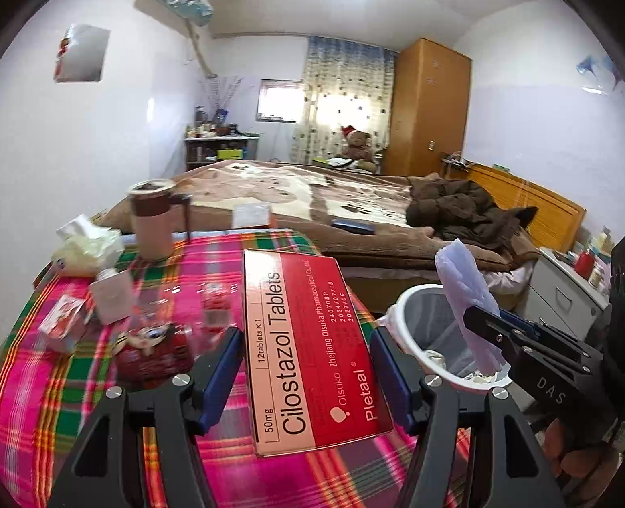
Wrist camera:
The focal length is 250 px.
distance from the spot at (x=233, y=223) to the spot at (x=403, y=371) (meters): 0.536
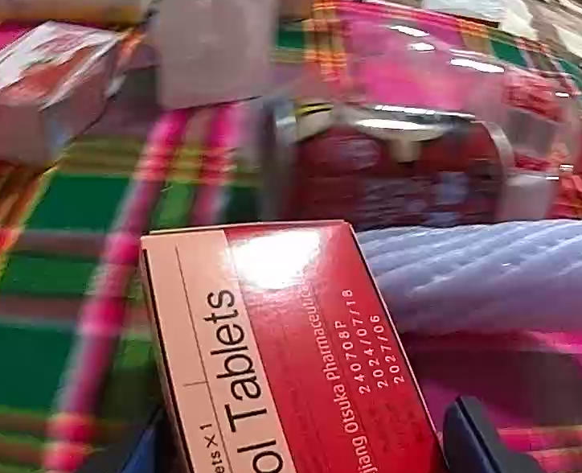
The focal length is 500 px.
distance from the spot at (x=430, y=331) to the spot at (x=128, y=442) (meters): 0.099
